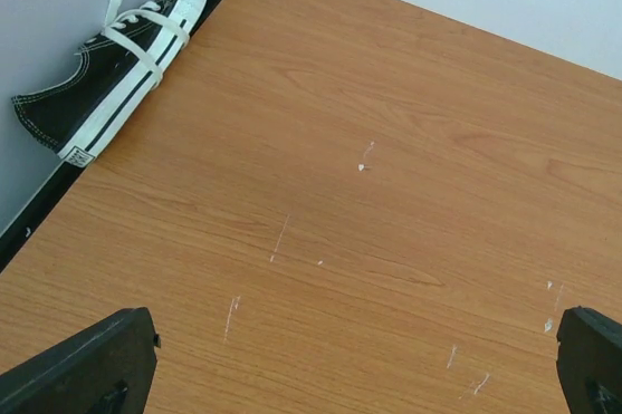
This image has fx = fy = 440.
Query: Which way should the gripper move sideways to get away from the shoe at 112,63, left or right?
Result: Right
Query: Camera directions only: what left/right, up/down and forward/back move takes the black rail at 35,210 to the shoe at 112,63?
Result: Right: 5.6 cm; up: 13.1 cm; forward: 1.9 cm
